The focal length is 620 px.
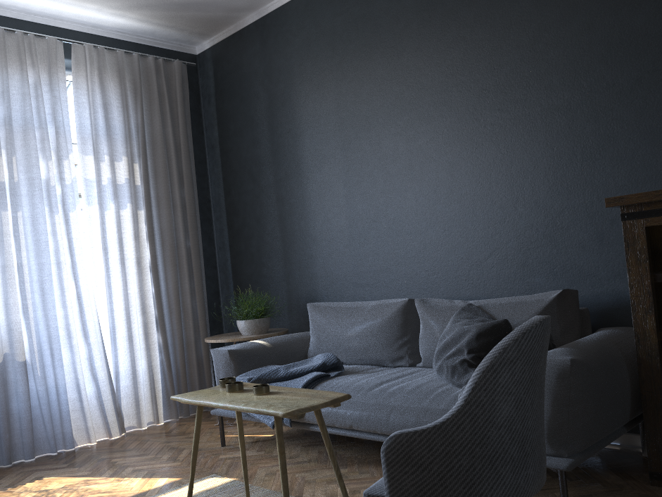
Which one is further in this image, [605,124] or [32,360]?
[32,360]

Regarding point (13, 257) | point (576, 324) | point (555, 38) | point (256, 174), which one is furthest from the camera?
point (256, 174)

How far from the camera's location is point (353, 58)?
13.4 ft

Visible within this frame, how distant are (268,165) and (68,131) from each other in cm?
142

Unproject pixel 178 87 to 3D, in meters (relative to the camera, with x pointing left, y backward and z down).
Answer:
(1.20, -4.95, -1.27)

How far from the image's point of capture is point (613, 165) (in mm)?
2953

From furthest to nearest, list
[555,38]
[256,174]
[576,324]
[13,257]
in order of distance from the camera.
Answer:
1. [256,174]
2. [13,257]
3. [555,38]
4. [576,324]

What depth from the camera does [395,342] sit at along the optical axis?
137 inches

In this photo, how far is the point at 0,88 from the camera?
13.3ft

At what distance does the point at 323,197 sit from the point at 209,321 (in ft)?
5.25

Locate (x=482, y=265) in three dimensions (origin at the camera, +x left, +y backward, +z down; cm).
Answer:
(-84, -348, 9)

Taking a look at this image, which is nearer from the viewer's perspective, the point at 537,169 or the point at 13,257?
the point at 537,169

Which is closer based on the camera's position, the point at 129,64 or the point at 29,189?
the point at 29,189

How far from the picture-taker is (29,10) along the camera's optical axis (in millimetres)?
4374

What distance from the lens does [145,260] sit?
4.60 metres

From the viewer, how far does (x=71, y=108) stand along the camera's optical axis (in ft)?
15.7

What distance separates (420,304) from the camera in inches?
134

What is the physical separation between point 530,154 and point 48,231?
3.08 m

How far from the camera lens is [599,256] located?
3.01m

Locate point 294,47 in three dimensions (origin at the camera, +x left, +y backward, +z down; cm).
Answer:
(26, -449, -144)

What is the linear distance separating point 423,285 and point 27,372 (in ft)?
8.38

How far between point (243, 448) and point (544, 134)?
2.12 meters

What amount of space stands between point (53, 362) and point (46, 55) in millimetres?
2072
